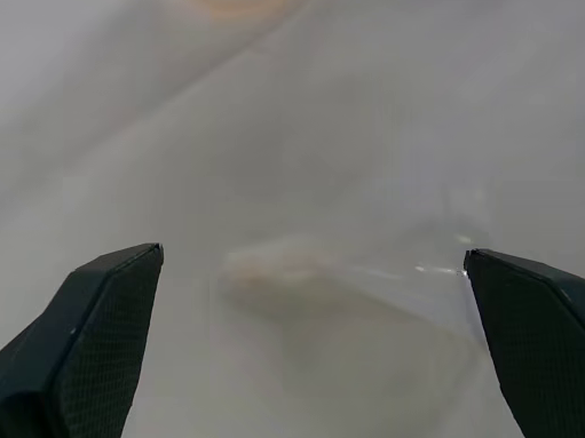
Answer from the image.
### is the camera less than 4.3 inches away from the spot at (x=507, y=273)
yes

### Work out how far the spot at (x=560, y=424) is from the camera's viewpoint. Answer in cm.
Looking through the camera, the spot at (x=560, y=424) is about 6.8 centimeters away.

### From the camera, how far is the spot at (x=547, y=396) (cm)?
The z-distance from the camera to the spot at (x=547, y=396) is 7.1 centimeters.

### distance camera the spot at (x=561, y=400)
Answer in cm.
The camera is separated from the spot at (x=561, y=400) by 6.8 centimeters.

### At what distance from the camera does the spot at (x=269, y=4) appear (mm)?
From the viewpoint of this photo, the spot at (x=269, y=4) is 214 millimeters away.

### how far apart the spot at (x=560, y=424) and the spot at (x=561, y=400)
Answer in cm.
The spot at (x=560, y=424) and the spot at (x=561, y=400) are 0.4 centimeters apart.

